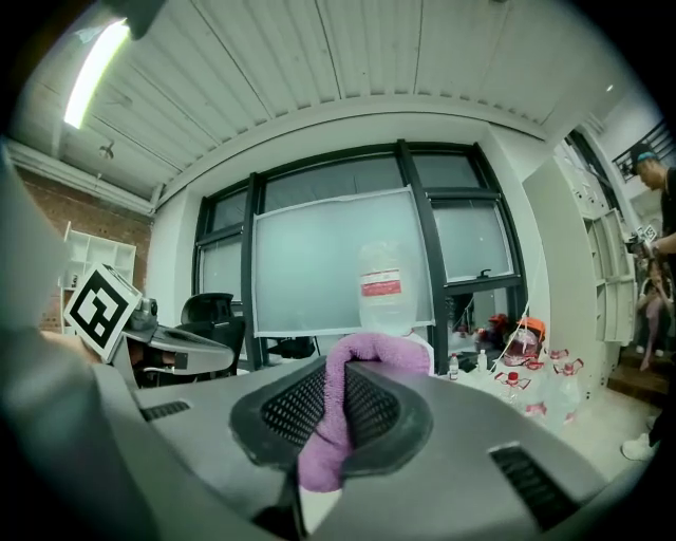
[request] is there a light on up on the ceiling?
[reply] yes, there's a bright tube light on at the upper left.
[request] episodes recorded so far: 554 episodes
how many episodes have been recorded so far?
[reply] 554 episodes
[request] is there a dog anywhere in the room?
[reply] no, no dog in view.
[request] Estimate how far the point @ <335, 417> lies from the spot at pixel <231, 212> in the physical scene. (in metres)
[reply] 2.28 m
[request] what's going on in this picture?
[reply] it's a fisheye view of a room with a fuzzy purple item at the gripper, a big clear jug with a red and white label, large dark-framed windows, and a person standing off to the right.
